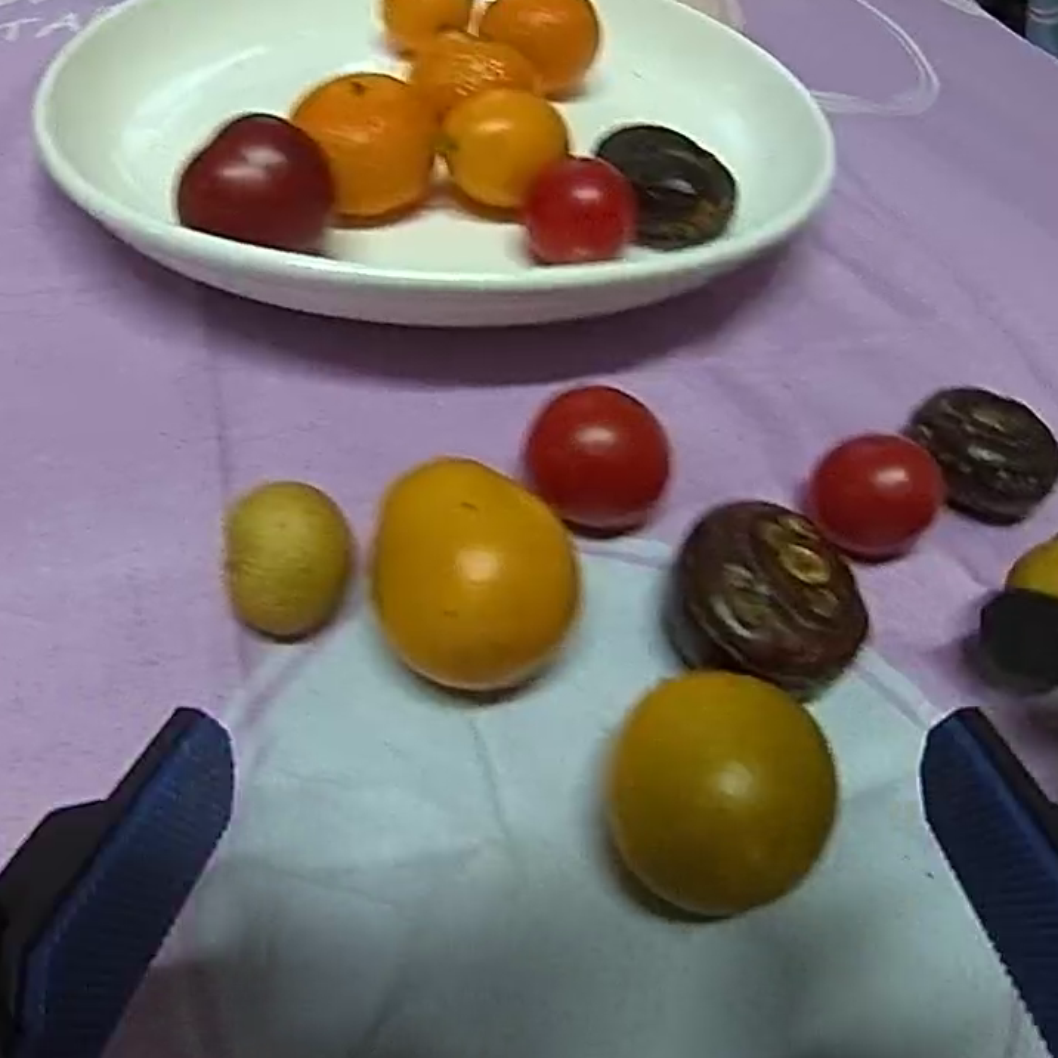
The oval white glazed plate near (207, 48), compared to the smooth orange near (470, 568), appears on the left side in the image.
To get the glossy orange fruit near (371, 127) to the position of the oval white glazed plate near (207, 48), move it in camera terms 3.3 in to the left, 2.6 in up and 2.8 in forward.
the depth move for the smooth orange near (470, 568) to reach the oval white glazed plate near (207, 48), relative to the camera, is farther
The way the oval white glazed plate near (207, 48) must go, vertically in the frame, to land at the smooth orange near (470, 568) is down.
